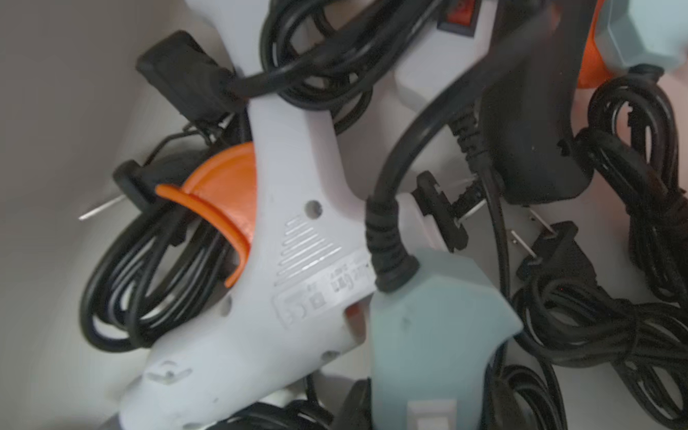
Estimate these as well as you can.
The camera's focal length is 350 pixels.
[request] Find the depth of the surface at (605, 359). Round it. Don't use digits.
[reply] thirteen centimetres
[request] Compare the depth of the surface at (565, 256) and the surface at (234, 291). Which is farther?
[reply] the surface at (565, 256)
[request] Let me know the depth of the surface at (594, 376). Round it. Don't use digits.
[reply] fourteen centimetres
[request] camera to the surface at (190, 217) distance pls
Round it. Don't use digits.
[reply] twelve centimetres
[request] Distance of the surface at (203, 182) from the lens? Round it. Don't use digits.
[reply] eleven centimetres
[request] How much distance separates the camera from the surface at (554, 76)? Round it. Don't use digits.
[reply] ten centimetres
